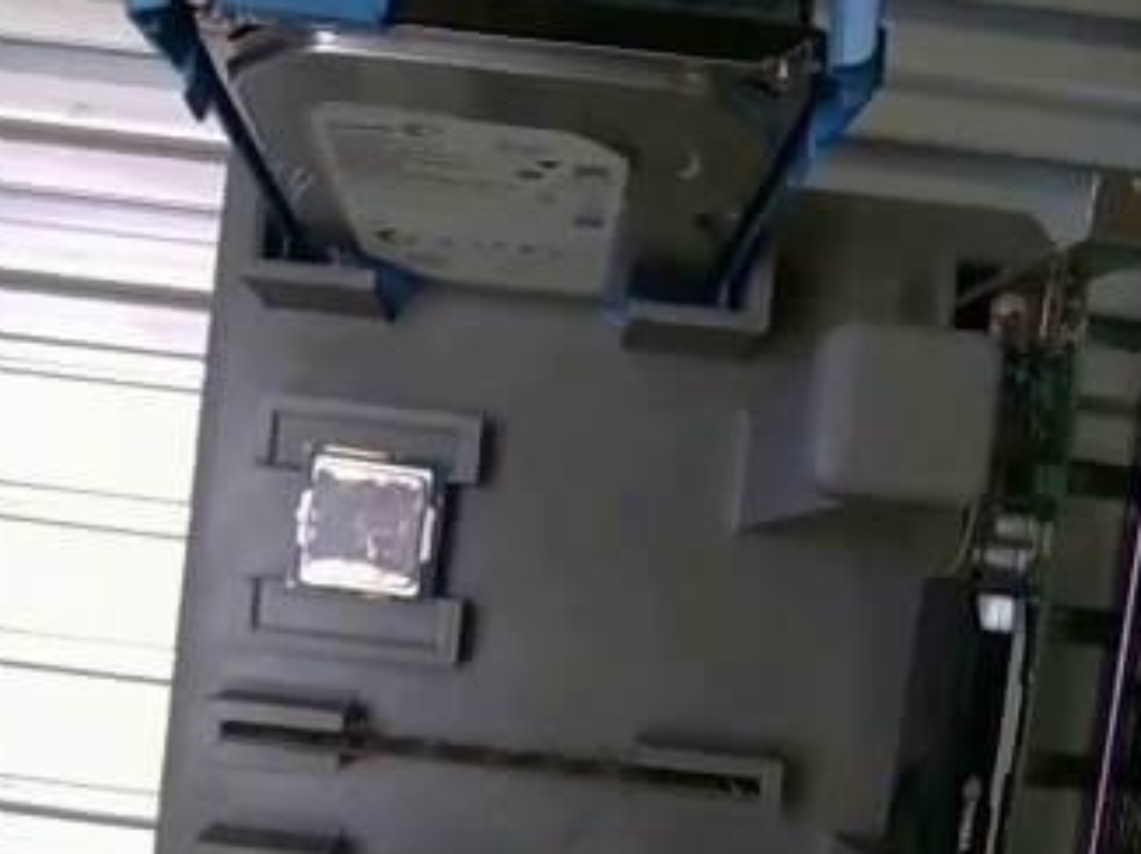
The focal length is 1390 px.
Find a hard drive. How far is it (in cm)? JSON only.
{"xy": [509, 134], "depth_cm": 24.5}
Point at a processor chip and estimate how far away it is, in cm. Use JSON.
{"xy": [362, 523], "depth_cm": 35.0}
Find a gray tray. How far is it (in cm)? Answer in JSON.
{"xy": [579, 610], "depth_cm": 36.1}
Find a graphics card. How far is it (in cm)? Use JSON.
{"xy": [953, 782], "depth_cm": 29.4}
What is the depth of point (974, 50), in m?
0.364
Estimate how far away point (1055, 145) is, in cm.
36.4
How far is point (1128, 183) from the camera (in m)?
0.240
